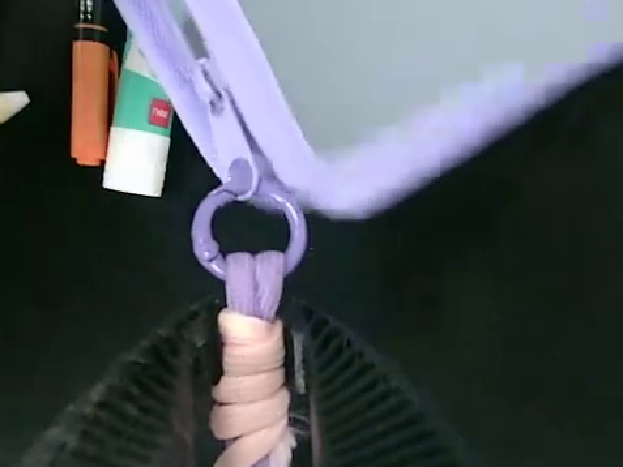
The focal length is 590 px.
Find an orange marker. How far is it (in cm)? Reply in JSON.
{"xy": [98, 42], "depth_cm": 20.0}
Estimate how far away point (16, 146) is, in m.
0.209
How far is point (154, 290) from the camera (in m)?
0.221
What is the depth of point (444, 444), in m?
0.086
